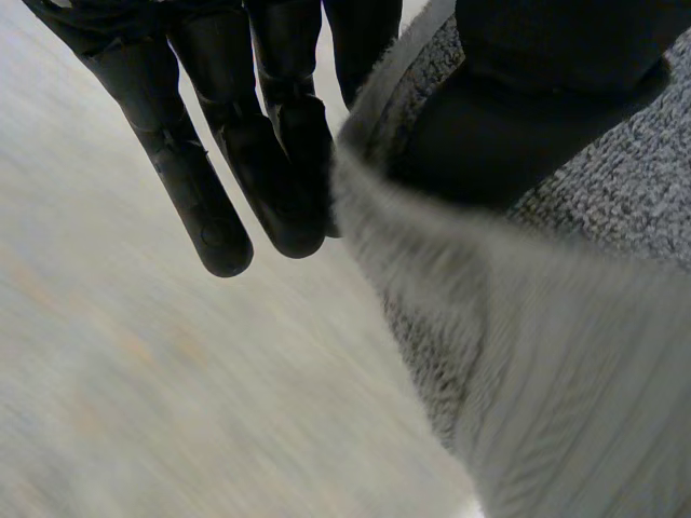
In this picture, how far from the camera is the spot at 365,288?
57.7 centimeters.

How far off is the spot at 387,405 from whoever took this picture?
54.9 centimeters.

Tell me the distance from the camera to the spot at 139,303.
53.8 centimeters.

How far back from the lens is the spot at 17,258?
53.1 centimeters.

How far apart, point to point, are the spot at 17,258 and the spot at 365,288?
44.6 centimeters.

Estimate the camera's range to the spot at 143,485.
49.9 centimeters.

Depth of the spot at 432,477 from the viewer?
53.8 centimeters.

